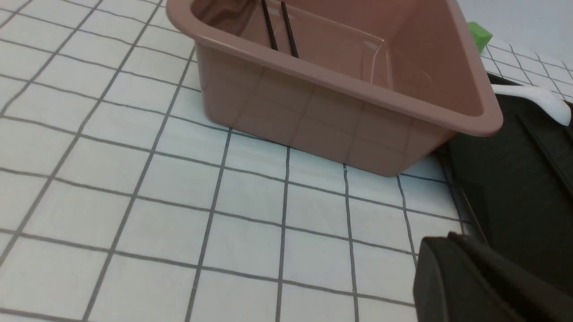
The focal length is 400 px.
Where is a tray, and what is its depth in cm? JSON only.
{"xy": [515, 179], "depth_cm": 37.1}
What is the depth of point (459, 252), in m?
0.104
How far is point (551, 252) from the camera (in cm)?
31.7
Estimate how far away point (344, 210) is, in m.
0.293
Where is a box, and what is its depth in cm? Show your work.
Position in the image: (340, 116)
Edge pixels: (201, 88), (492, 88)
Size in the image = 492 - 201 = 291 px
Real size ≈ 21.0 cm
Distance = focal length × real size / size in the image = 400 × 21.0 / 291 = 28.9 cm
